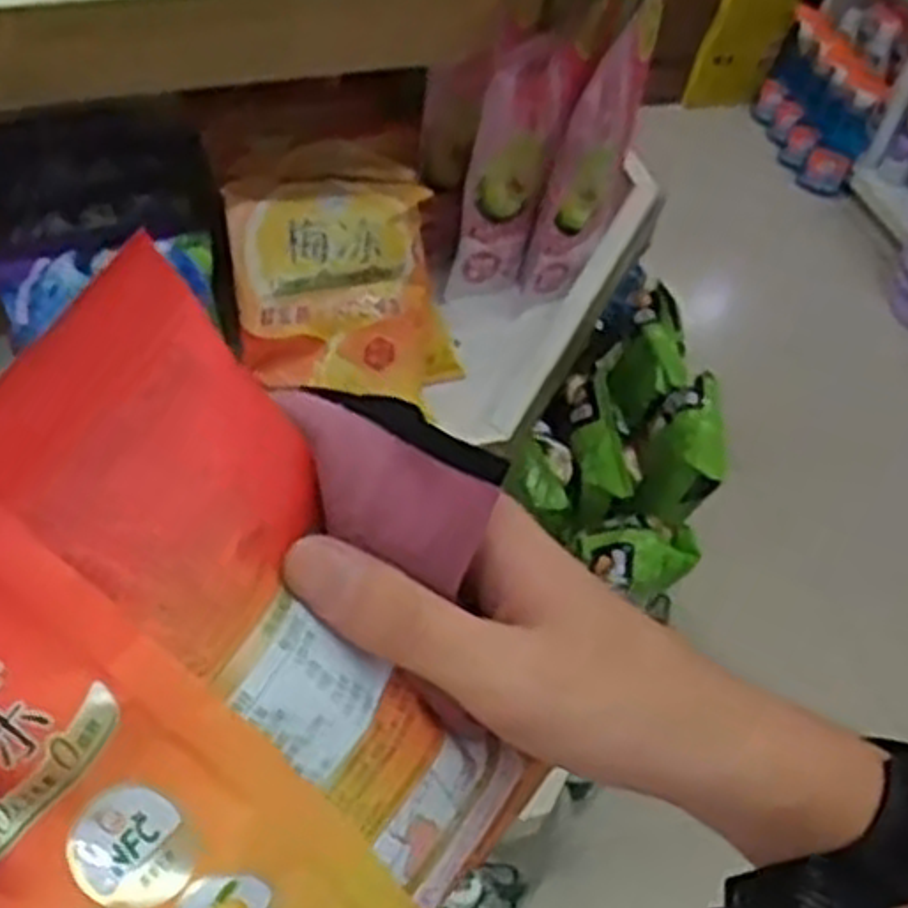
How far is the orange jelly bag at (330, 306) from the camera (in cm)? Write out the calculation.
Endpoints: (242, 347), (454, 347)
Physical size ≈ 16.5 cm
Size in pixels = 454 - 242 = 212 px
Focal length ≈ 1180 px
Distance = focal length × physical size / size in pixels = 1180 × 16.5 / 212 = 91.8 cm
